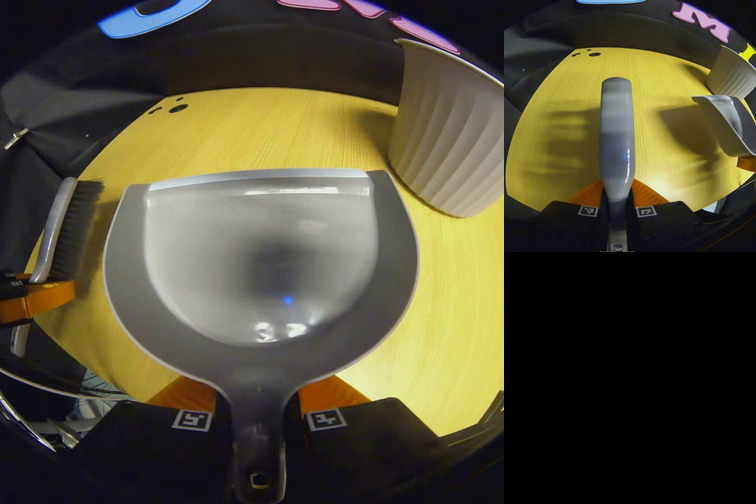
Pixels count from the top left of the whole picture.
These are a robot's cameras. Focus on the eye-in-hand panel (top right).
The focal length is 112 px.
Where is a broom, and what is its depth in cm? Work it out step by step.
Pixel: (617, 133)
Opposite edges: (600, 164), (635, 164)
Size in the image = 635 − 600 = 35 px
Real size ≈ 3.3 cm
Distance = focal length × real size ÷ size in the image = 112 × 3.3 ÷ 35 = 10.6 cm
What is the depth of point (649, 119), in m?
0.240
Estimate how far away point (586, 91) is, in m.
0.276
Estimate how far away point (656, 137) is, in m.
0.219
